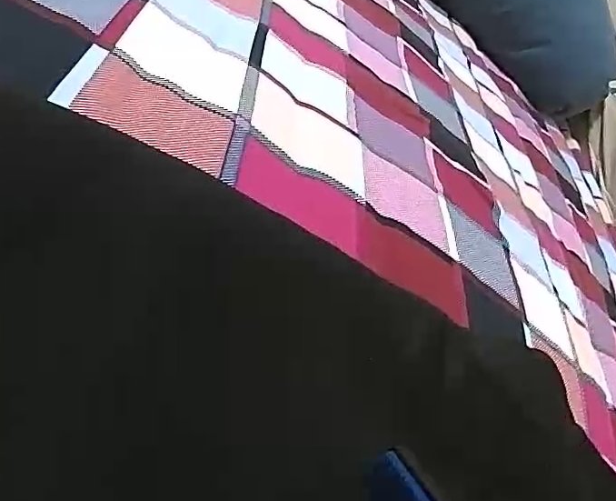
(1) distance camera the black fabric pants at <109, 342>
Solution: 4.6 in
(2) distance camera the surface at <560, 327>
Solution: 14.4 in
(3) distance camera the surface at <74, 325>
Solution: 4.4 in
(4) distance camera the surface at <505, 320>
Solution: 12.0 in
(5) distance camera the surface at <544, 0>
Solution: 29.0 in
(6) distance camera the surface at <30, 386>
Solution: 4.0 in
